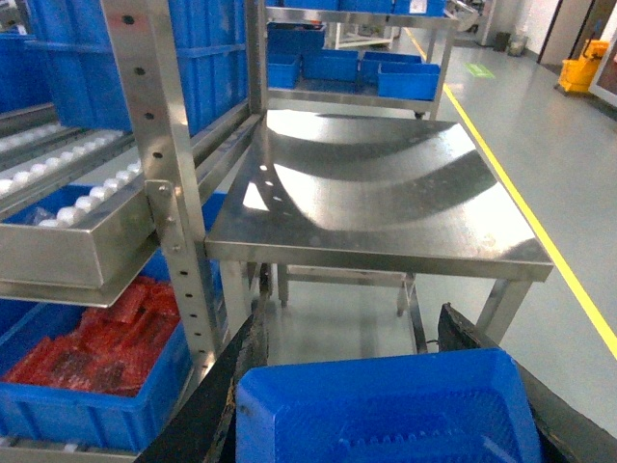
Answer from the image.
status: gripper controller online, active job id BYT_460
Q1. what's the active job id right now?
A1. the active job id is BYT_460.

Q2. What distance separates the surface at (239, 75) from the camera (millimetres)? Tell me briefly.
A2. The surface at (239, 75) sits about 1062 mm away.

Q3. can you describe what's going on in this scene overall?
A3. it looks like an industrial work area with a bare stainless steel table in the middle and a metal frame with rows of white rollers on the left. there are several blue plastic containers around, including one low on the left with red stuff in it. the floor is pale and smooth, and the gripper's dark fingers show at the bottom edge around something blue.

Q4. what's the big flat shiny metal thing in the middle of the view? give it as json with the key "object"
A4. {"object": "stainless steel table"}

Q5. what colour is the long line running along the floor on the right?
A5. yellow

